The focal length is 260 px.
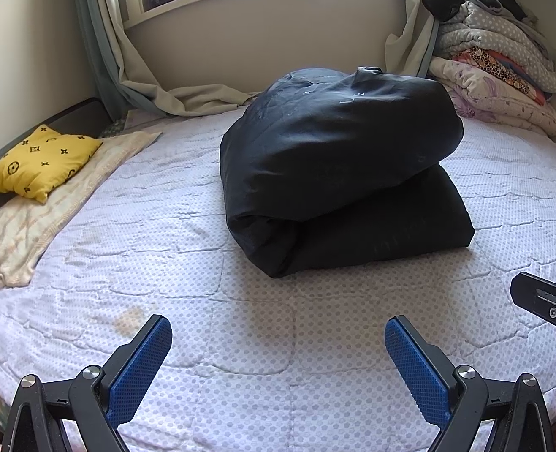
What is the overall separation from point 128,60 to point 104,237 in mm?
858

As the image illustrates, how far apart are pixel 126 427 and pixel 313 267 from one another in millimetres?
249

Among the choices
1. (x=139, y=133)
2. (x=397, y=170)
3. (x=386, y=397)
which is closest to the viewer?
(x=386, y=397)

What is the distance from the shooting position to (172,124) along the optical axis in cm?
81.9

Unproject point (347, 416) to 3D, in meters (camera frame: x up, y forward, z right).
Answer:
(-0.145, 0.157, 0.055)

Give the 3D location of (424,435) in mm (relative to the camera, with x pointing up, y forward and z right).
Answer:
(-159, 129, 116)

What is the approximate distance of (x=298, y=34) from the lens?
0.829 meters

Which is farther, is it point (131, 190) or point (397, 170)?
point (131, 190)

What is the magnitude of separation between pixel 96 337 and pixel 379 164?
34.7 cm

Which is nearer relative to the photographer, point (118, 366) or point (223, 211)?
point (118, 366)

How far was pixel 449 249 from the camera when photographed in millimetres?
275

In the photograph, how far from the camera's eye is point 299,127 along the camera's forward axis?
235mm

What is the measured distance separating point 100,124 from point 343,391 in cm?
131.4

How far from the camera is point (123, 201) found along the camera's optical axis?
46.6cm

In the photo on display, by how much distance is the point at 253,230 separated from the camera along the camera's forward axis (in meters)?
0.243

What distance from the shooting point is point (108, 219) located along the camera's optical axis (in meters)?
0.421

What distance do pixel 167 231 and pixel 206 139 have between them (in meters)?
0.362

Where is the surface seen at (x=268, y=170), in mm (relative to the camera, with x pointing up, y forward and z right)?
(50, 232, -9)

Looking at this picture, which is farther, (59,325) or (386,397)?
(59,325)

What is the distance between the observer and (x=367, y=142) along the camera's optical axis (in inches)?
8.18

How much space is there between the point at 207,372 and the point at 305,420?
9.5cm

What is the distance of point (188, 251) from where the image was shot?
32.9 cm

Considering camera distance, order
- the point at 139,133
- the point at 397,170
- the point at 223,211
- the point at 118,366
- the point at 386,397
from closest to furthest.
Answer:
1. the point at 118,366
2. the point at 386,397
3. the point at 397,170
4. the point at 223,211
5. the point at 139,133
